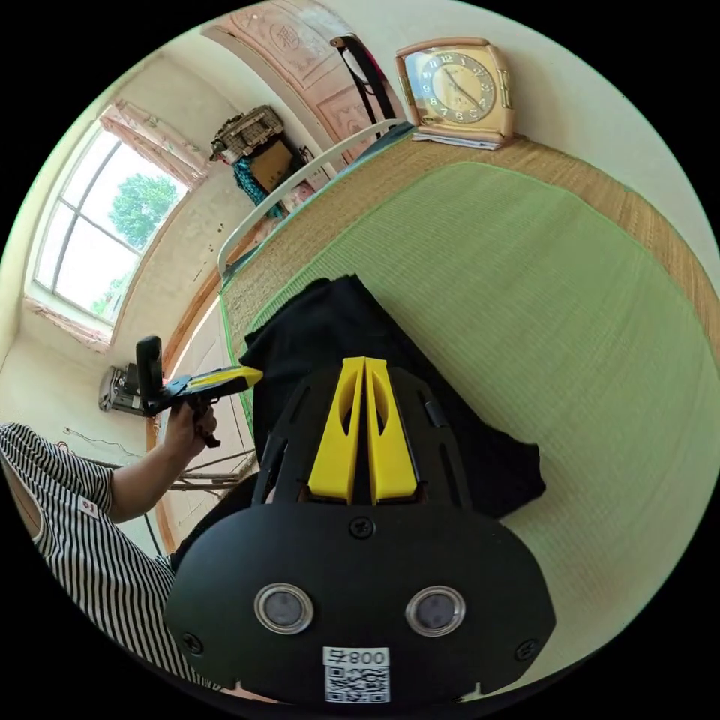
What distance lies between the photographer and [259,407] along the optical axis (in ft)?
0.908

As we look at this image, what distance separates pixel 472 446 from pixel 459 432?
0.062 feet

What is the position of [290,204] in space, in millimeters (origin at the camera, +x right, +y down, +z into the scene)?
(-589, -1307, 1381)

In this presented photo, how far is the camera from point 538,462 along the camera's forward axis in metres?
0.145

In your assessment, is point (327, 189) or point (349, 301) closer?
point (349, 301)

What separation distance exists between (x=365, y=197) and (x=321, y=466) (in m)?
0.537

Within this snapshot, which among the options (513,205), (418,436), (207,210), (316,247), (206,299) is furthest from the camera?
(206,299)

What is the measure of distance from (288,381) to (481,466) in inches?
9.59

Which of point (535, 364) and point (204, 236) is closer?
point (535, 364)

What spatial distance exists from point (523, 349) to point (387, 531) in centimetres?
22.8

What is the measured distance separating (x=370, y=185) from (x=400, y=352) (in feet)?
1.555

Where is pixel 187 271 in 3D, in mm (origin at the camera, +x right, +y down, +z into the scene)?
(-2072, -1095, 1853)

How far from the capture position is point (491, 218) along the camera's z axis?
24.6 cm

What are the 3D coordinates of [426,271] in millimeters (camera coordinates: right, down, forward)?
(88, -128, 269)

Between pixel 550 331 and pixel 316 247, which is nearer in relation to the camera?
pixel 550 331

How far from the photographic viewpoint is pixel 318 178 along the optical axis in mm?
1321

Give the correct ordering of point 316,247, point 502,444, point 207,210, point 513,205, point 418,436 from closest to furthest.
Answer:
point 418,436 → point 502,444 → point 513,205 → point 316,247 → point 207,210

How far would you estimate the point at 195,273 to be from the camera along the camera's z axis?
1928 mm

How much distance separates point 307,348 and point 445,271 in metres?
0.208

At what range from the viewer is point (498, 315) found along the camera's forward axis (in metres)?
0.211

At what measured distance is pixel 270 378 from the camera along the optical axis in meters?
0.277

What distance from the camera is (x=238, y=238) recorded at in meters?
0.518

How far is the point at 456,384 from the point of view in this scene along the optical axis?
0.695 feet
